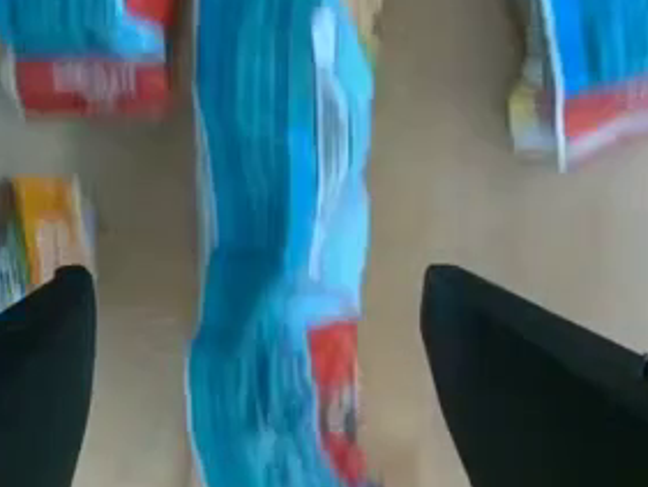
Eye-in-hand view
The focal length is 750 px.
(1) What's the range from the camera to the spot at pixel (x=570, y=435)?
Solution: 8 cm.
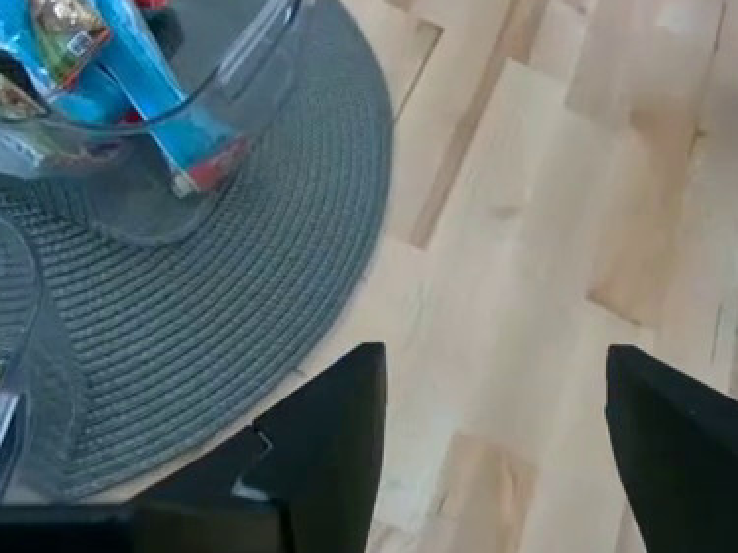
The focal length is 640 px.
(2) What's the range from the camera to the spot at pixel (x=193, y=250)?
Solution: 31 cm.
